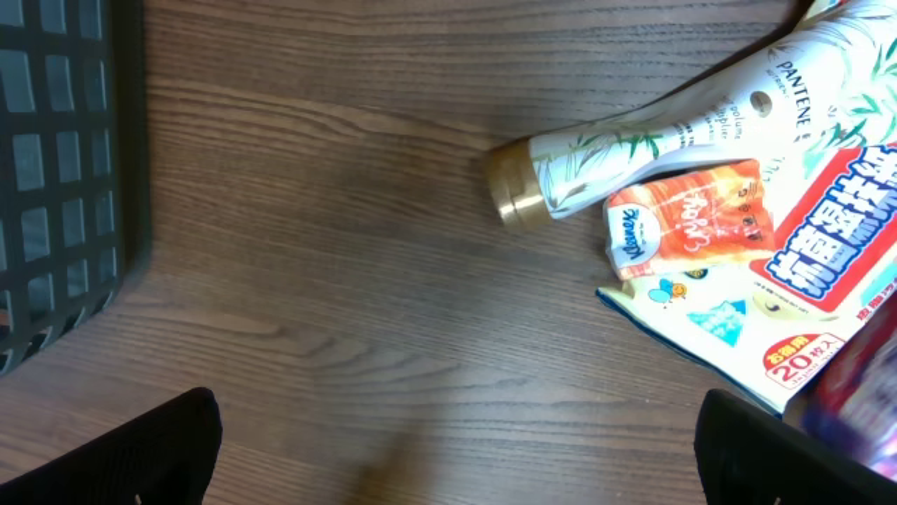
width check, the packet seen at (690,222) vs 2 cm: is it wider Yes
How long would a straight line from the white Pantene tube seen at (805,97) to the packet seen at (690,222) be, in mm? Best guess: 71 mm.
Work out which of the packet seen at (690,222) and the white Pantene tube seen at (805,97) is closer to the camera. Closer: the white Pantene tube
